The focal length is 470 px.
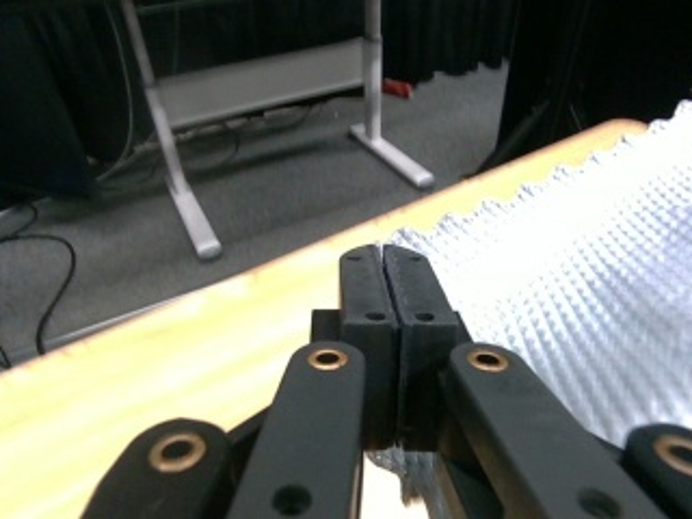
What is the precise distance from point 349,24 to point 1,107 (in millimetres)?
1273

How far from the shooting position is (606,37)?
1.248 metres

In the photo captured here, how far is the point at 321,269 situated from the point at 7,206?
5.336 ft

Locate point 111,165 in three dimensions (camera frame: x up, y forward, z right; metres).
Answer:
(0.338, 1.659, -0.843)

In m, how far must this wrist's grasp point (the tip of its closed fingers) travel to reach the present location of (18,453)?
0.262

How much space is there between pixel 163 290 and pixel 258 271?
966 millimetres

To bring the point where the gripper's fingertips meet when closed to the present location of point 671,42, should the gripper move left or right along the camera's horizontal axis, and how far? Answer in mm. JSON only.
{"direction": "right", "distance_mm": 793}

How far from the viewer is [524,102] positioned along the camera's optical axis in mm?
1378

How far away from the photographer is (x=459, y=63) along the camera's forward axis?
2.289m

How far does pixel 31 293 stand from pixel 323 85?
42.85 inches

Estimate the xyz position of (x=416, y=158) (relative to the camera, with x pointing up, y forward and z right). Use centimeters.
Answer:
(36.7, 172.3, 25.6)

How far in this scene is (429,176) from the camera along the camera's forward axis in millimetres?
1560

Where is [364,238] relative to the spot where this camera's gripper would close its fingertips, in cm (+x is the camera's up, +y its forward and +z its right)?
(2.5, 27.7, 0.9)

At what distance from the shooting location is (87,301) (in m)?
1.206

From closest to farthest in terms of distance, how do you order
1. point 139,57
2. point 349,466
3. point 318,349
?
point 349,466 < point 318,349 < point 139,57

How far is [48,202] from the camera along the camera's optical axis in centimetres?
155.8

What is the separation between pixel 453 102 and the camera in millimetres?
2073

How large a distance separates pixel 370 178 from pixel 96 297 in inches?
36.58

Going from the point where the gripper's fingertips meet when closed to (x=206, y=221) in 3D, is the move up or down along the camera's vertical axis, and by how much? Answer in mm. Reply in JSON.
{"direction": "up", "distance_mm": 121}

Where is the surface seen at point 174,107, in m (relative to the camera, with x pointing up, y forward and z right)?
(0.460, 1.398, -0.518)

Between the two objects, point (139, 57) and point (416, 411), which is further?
point (139, 57)

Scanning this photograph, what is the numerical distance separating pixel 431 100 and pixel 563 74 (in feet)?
2.953

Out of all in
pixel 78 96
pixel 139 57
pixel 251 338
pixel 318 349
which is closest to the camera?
pixel 318 349

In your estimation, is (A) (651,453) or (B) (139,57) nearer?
(A) (651,453)

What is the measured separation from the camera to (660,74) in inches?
47.54

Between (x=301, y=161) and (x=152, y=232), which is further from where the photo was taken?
(x=301, y=161)

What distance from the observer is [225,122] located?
1938mm
